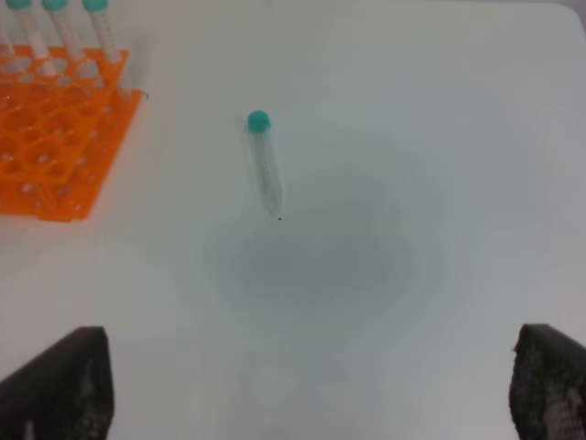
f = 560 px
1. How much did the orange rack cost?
The photo can't tell its price.
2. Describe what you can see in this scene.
An orange rack with round holes stands at the upper left on a pale surface, holding a few clear tubes with teal caps. Another tube with a teal cap lies by itself on the surface. Dark, blurry shapes, likely the gripper's fingers, show at the lower left and lower right edges.
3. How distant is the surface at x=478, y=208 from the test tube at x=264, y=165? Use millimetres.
190
